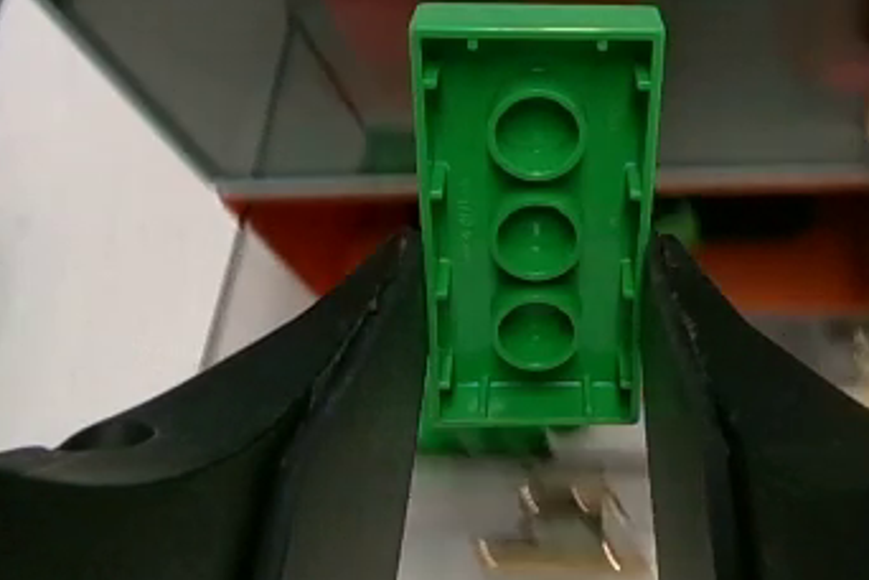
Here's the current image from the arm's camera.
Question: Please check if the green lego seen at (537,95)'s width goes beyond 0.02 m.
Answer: Yes.

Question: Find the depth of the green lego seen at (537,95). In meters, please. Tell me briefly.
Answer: From the viewpoint of this photo, the green lego seen at (537,95) is 0.125 m away.

